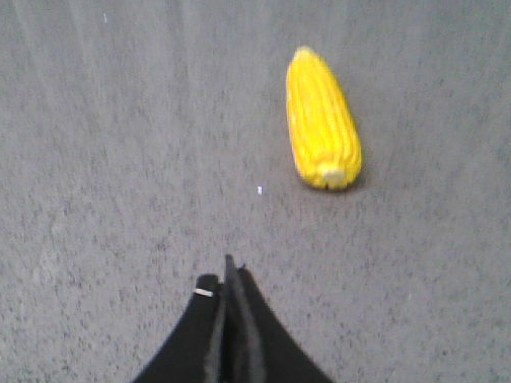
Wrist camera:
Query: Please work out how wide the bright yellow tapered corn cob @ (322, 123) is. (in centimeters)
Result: 5.1
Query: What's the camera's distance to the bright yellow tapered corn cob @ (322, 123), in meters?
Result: 0.388
